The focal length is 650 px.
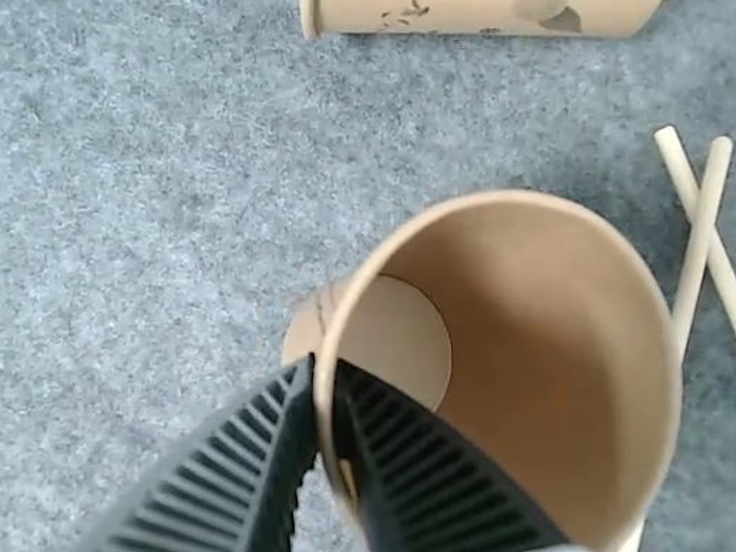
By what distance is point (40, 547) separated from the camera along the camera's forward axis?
210 millimetres

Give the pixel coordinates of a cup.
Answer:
(541, 359)

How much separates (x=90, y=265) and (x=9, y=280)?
1.00 inches

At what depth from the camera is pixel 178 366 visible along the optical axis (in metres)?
0.196

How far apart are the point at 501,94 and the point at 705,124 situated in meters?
0.062

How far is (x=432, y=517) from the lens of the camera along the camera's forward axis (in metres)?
0.087

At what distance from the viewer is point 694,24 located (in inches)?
7.56

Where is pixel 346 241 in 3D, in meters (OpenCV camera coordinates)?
(-0.006, -0.011, 0.197)

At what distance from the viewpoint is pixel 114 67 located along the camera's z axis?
0.185 meters

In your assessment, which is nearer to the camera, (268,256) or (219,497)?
(219,497)

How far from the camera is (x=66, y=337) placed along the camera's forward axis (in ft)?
0.639

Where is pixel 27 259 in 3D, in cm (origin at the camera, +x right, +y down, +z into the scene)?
(-10.1, -0.5, 19.3)

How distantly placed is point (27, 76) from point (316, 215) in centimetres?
9.0

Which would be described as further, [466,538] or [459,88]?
[459,88]

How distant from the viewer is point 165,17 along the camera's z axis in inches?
7.35

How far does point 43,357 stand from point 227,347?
0.055 m

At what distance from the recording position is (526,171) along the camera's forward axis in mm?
198
